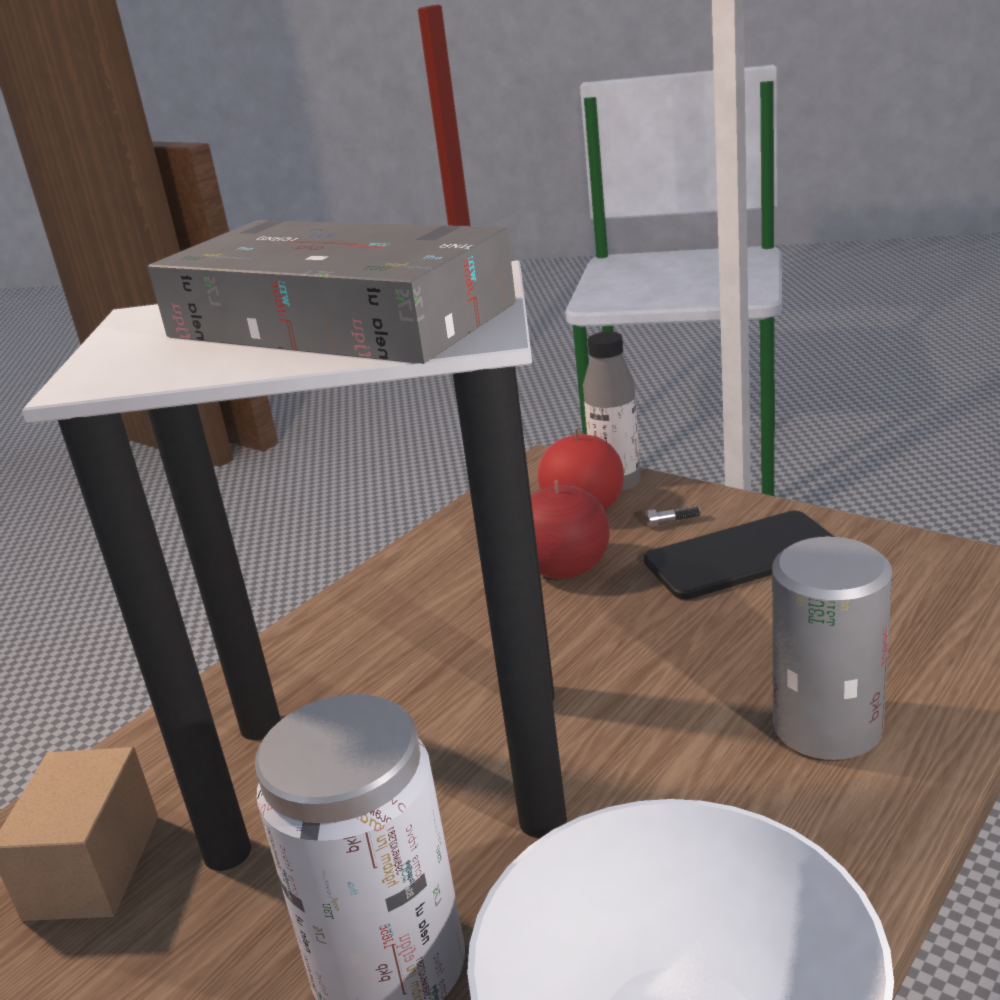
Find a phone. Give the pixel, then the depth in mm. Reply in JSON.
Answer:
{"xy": [729, 554], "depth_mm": 874}

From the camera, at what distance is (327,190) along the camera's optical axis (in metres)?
4.37

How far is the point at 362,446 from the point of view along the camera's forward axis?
2961mm

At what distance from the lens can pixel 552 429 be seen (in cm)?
291.3

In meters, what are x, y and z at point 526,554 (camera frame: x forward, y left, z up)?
(0.560, -0.013, -0.027)

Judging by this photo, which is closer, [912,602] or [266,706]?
[266,706]

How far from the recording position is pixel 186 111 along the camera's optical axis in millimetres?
4340

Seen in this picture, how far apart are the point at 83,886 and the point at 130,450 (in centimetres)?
25.5

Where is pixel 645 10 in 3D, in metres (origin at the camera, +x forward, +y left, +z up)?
(3.822, -0.498, 1.676)

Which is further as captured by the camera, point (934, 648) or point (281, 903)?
point (934, 648)

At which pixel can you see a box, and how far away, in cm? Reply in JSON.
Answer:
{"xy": [76, 834], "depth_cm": 60.8}

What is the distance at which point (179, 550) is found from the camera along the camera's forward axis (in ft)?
8.43

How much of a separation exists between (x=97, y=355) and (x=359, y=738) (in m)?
0.24

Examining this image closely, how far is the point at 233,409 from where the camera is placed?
299.9 centimetres

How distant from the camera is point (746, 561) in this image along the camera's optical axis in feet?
2.83

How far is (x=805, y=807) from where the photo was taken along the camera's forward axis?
640mm

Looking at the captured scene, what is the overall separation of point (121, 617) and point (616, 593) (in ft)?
5.68

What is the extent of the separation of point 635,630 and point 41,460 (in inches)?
106.88

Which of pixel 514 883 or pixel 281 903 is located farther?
pixel 281 903
